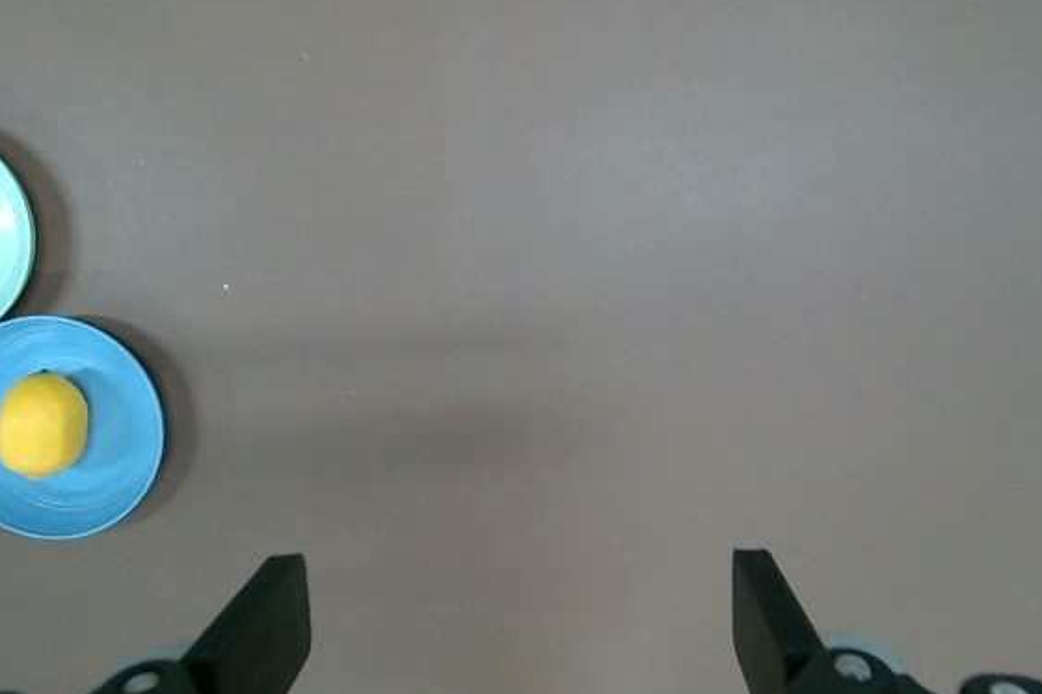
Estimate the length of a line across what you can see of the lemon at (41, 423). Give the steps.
Actual size ≈ 8.6 cm
Opposite edges: (41, 373), (41, 477)
Size in pixels = 477 - 373 = 104 px
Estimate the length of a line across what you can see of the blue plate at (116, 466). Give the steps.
Actual size ≈ 19.4 cm
Opposite edges: (66, 319), (66, 538)
Size in pixels = 538 - 319 = 219 px
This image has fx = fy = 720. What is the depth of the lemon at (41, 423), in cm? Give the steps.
Depth = focal length · actual size / size in pixels = 720 · 8.6 / 104 = 59.5 cm
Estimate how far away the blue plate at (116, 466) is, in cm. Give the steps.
Depth = focal length · actual size / size in pixels = 720 · 19.4 / 219 = 63.8 cm
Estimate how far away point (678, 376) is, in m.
0.630
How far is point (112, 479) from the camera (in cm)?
63.1
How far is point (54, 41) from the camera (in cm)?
60.8
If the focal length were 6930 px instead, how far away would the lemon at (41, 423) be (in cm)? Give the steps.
Depth = focal length · actual size / size in pixels = 6930 · 8.6 / 104 = 573.1 cm
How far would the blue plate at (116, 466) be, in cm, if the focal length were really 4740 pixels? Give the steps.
Depth = focal length · actual size / size in pixels = 4740 · 19.4 / 219 = 419.9 cm
